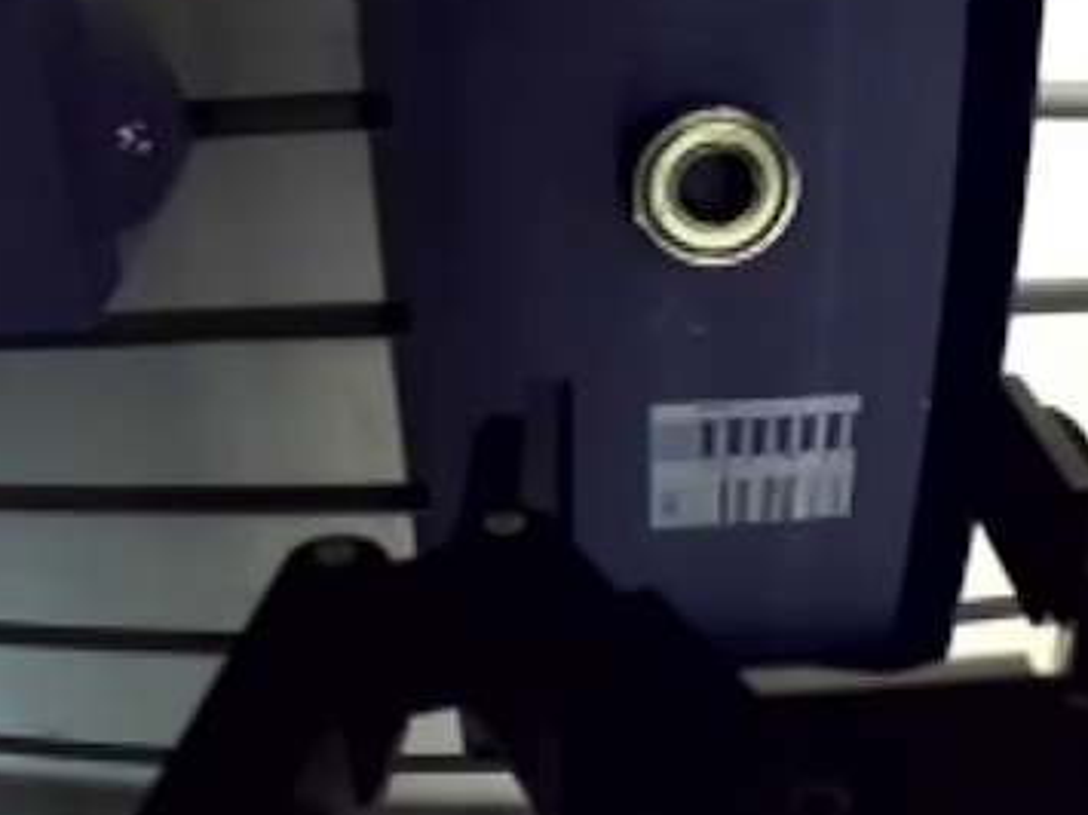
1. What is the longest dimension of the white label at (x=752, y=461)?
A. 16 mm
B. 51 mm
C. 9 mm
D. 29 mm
B
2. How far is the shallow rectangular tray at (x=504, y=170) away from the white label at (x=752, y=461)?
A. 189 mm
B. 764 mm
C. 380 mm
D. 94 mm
D
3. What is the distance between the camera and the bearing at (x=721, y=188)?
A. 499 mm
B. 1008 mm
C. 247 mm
C
